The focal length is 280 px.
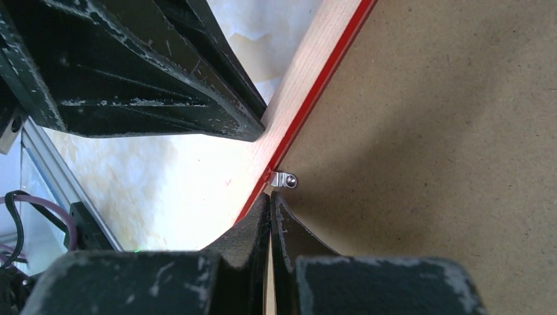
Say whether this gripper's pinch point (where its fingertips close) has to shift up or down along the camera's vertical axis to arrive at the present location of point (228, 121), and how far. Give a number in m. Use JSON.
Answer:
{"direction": "up", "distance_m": 0.036}

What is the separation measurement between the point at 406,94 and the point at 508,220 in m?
0.055

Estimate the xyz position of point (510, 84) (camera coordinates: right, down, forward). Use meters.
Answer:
(0.074, -0.024, 0.089)

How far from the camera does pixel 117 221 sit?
296 mm

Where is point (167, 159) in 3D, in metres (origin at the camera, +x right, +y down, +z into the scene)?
(-0.089, 0.000, 0.226)

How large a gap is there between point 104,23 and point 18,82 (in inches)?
1.40

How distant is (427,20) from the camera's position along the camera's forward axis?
10.1 cm

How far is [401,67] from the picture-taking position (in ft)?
0.355

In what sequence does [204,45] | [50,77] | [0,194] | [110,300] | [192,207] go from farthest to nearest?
[0,194] > [192,207] > [204,45] > [50,77] > [110,300]

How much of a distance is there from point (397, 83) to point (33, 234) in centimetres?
61.9

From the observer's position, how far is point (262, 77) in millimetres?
160

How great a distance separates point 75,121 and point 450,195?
0.140 m

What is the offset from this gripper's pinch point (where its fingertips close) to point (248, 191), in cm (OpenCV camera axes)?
(-1.2, -0.3, 0.3)

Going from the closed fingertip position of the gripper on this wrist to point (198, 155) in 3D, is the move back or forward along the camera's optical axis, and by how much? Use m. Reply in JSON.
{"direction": "forward", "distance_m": 0.054}

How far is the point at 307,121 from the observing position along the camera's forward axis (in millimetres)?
136

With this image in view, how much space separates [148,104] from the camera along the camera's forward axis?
0.336ft

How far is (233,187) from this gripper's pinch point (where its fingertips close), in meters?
0.023

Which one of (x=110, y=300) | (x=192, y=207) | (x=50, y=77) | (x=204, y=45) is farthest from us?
(x=192, y=207)

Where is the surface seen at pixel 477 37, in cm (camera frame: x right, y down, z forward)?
(6.6, -4.1, 9.3)

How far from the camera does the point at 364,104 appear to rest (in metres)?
0.118

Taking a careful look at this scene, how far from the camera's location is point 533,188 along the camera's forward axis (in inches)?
3.52

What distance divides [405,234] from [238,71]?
0.097 m

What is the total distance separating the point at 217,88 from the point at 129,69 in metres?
0.028

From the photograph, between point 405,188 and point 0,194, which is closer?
point 405,188

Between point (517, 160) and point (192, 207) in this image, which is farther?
point (192, 207)

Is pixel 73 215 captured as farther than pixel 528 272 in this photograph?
Yes

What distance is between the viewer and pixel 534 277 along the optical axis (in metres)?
0.092
